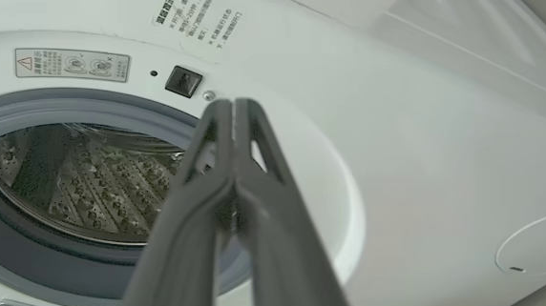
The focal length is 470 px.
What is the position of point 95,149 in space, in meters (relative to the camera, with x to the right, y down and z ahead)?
(-0.334, -0.007, 0.868)

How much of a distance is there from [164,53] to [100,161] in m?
0.587

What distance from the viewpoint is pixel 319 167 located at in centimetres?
41.9

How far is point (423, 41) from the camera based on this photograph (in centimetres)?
35.4

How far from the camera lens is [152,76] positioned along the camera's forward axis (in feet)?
1.107

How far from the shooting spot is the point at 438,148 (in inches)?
15.14

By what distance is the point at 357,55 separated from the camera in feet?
1.031

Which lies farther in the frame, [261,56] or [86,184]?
[86,184]

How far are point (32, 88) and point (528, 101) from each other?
14.87 inches

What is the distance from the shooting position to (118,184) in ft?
2.755

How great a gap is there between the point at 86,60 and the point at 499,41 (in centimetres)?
38.9

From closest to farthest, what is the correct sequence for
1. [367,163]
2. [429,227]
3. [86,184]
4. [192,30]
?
[192,30] → [367,163] → [429,227] → [86,184]

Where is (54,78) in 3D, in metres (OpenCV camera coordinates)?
(-0.162, -0.055, 0.333)

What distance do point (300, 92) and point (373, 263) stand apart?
238 mm

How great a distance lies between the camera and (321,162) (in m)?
0.414

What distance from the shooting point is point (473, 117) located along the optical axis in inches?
14.35

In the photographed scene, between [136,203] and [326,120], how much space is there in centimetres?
56.1

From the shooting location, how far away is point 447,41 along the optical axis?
0.384 meters

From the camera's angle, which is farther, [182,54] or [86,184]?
[86,184]

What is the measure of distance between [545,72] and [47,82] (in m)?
0.454

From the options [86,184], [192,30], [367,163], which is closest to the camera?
[192,30]

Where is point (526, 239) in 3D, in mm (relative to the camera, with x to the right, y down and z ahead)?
(242, 81, 491)

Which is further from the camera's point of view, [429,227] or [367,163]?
[429,227]
